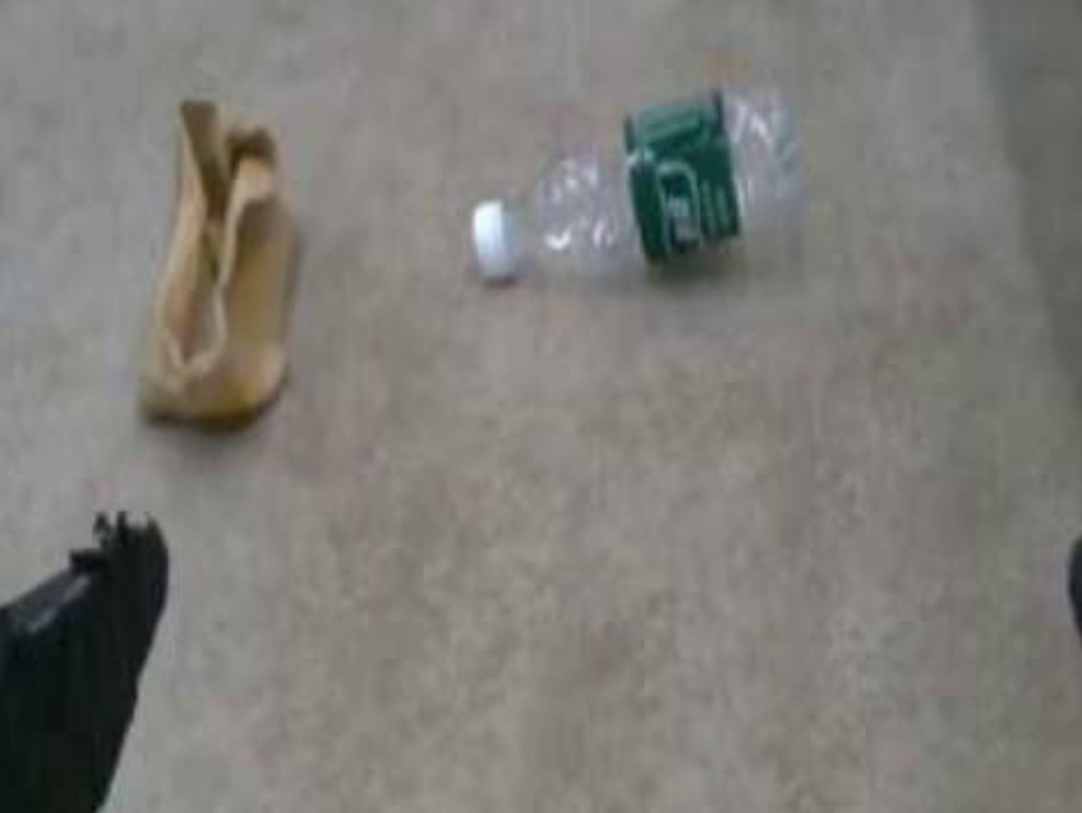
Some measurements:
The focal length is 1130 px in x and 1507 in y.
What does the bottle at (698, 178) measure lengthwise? It comes to about 18.3 centimetres.
